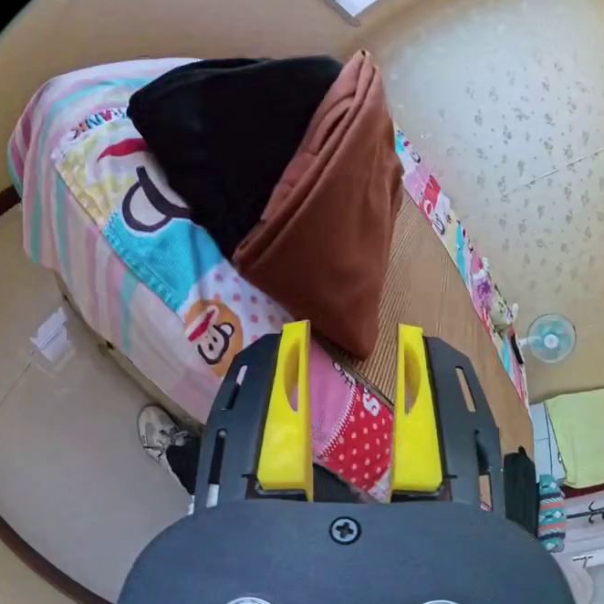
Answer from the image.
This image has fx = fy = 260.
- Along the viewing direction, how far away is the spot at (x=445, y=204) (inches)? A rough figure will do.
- About 59 in.
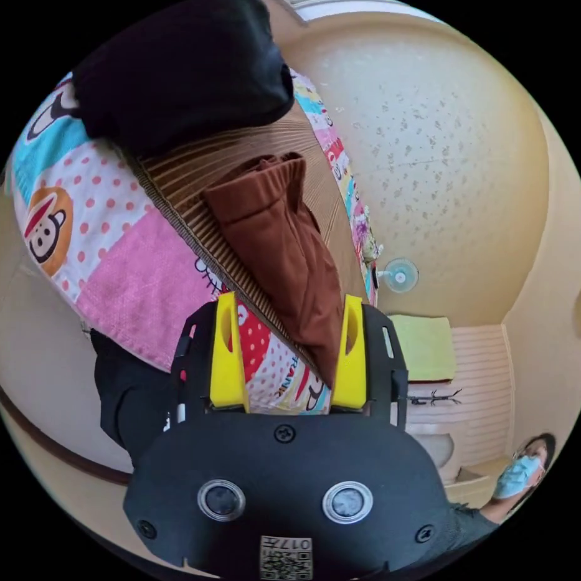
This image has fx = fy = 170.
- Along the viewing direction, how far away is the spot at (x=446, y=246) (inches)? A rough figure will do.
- About 61 in.
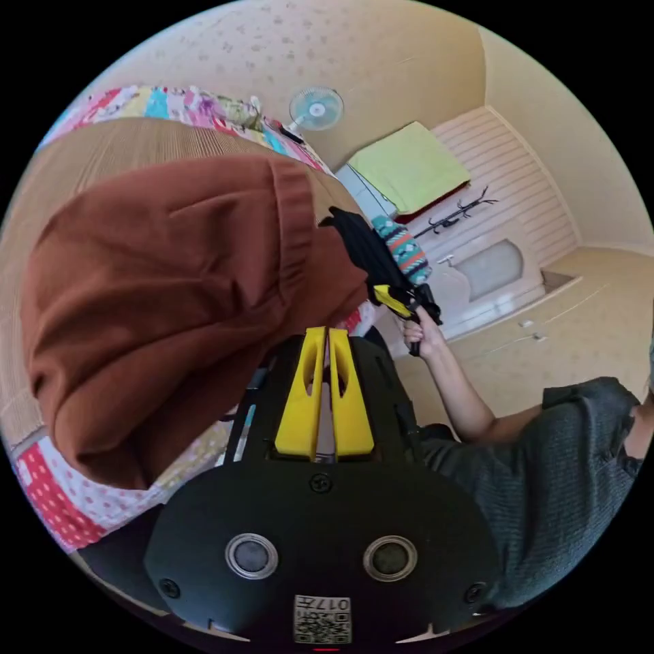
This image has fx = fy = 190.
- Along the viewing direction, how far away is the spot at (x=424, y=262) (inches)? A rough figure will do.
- About 32 in.
